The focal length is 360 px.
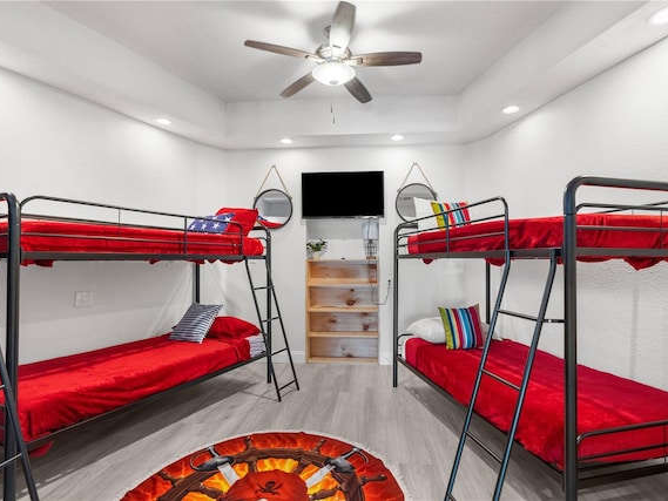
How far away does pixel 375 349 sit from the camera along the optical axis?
13.7ft

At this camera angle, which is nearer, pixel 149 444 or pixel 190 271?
pixel 149 444

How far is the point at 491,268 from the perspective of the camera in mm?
3632

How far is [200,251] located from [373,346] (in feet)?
7.70

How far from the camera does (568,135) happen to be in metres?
2.73

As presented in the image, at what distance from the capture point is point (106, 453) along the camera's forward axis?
224cm

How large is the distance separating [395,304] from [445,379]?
3.51ft

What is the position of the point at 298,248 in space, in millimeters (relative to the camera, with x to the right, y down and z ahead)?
(-396, -26, 4167)

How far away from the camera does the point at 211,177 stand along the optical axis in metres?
4.23

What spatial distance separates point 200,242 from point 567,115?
2957 millimetres

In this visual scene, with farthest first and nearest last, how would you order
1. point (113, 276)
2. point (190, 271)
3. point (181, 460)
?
point (190, 271)
point (113, 276)
point (181, 460)

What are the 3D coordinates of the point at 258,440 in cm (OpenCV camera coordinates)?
(-48, 121, 234)

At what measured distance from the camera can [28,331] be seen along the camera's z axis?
2.59m

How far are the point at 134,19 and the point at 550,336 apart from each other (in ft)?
12.7

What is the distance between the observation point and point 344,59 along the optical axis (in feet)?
7.90

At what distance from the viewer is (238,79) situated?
11.2 ft

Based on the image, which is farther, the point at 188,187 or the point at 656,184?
the point at 188,187

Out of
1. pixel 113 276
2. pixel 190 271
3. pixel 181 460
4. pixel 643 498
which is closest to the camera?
pixel 643 498

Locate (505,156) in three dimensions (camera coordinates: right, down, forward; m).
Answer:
(1.68, -0.92, 3.48)

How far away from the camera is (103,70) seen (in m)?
2.73

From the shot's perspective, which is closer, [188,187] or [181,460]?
[181,460]

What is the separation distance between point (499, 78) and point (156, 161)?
10.5 ft

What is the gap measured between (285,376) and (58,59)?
3088 millimetres
